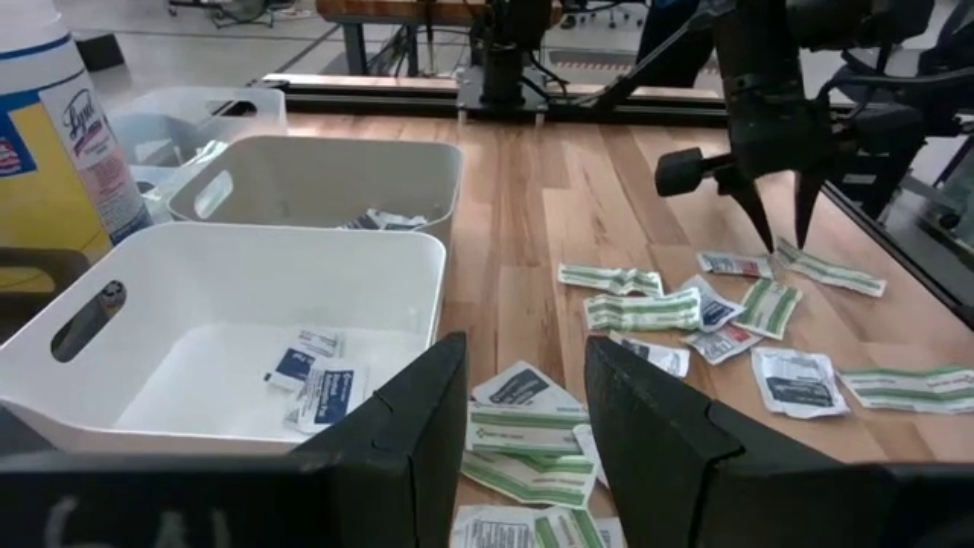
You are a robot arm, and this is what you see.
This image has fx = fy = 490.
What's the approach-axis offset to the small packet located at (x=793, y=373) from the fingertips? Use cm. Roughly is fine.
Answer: 19 centimeters
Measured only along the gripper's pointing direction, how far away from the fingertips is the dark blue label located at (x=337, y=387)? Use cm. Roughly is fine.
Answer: 16 centimeters
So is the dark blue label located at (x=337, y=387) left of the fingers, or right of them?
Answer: left
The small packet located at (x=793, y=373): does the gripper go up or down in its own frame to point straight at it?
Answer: down
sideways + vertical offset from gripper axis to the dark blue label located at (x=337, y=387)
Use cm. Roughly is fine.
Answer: left by 10 centimeters, then down by 11 centimeters
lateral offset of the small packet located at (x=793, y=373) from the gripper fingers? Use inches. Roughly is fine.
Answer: right by 7 inches
